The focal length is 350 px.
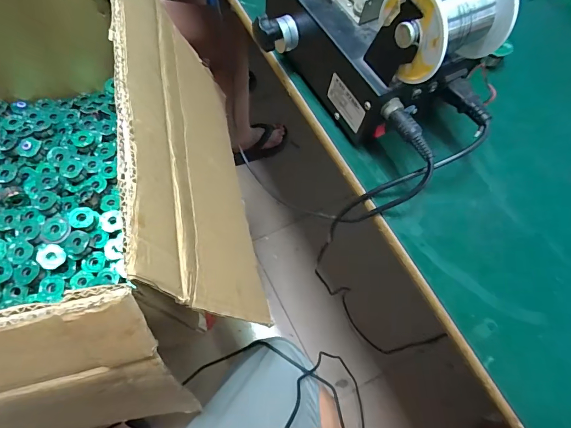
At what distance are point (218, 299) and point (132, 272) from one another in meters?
0.137

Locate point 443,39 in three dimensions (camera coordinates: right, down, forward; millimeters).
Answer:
(98, -109, 223)

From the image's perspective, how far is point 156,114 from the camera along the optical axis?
34.4 cm

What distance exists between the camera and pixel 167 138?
358mm

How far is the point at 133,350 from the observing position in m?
0.257

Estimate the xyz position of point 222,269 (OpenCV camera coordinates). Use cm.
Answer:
(-7.0, 6.1, 38.1)

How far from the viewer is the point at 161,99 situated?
0.376 meters

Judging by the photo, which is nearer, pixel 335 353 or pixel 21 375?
pixel 21 375

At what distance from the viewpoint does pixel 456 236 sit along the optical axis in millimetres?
316

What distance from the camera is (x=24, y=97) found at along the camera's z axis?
0.616 metres

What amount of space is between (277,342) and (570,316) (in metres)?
0.415

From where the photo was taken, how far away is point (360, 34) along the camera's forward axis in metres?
0.302

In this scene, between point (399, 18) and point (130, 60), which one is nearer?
point (399, 18)

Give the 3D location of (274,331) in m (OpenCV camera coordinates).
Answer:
(-0.034, 0.336, 1.000)

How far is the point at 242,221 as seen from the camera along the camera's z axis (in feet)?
1.699

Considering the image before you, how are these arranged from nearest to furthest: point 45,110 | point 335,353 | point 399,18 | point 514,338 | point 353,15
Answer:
point 399,18 → point 514,338 → point 353,15 → point 45,110 → point 335,353

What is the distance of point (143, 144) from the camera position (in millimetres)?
290

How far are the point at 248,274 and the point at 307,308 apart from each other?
619 millimetres

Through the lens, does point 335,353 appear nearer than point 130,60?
No

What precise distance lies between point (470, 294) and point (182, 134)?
1.117ft

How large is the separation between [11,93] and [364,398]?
106.1 cm

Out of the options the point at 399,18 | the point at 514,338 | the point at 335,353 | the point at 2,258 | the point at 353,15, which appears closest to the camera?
the point at 399,18

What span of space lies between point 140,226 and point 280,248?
887 mm
